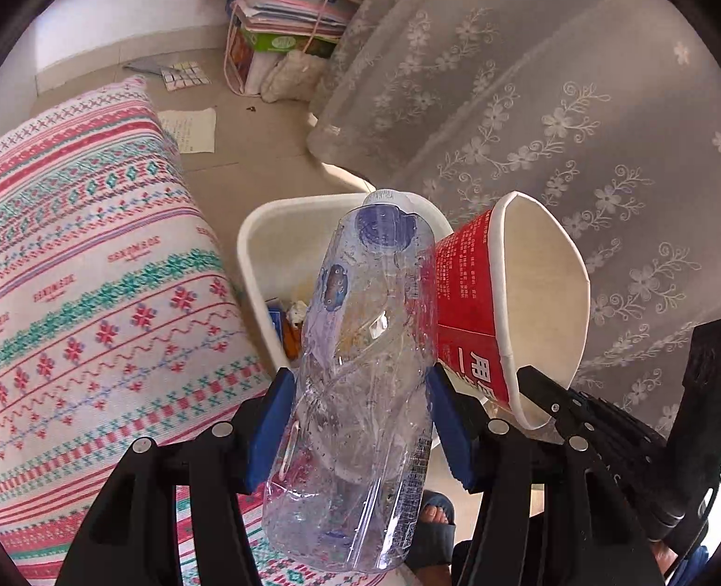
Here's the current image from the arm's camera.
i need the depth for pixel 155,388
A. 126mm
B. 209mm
A

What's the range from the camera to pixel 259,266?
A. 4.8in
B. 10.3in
B

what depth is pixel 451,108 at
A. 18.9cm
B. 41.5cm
B

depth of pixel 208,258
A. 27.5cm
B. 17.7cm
B

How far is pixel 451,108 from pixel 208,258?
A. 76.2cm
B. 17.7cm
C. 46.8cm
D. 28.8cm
C

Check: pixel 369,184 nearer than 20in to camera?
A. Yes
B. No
B

